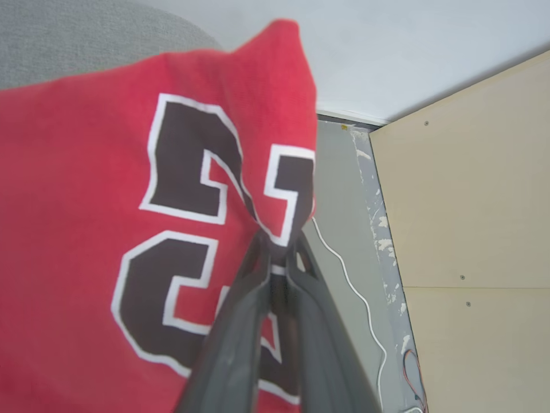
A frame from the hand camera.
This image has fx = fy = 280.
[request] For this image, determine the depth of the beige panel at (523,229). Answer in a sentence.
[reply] I'd say 57.0 cm.
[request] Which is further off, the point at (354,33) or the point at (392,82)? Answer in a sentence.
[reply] The more distant is the point at (392,82).
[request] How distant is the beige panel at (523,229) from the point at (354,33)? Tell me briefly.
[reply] roughly 53.4 cm
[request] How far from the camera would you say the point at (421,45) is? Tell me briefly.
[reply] Close to 55.4 cm.
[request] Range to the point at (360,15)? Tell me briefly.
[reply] Roughly 48.4 cm.
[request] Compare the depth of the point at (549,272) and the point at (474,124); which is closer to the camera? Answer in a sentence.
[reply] The point at (549,272) is the nearer one.
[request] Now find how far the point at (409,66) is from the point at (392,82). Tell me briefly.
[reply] Estimated: 5.7 cm.
